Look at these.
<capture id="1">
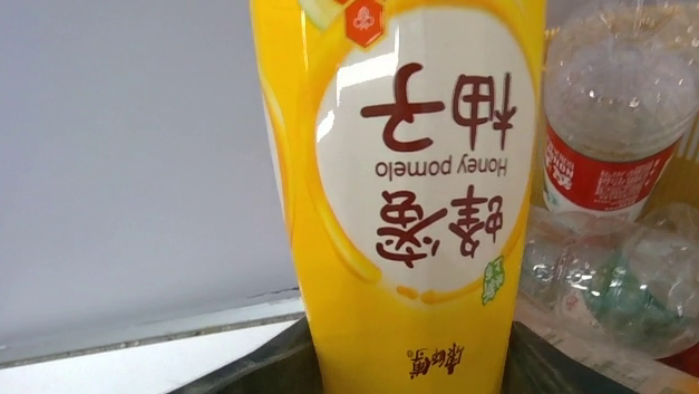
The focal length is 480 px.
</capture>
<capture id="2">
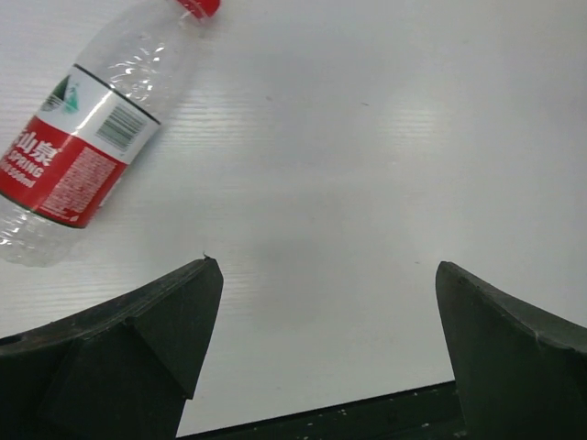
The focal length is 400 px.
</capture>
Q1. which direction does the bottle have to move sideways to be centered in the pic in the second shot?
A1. Right

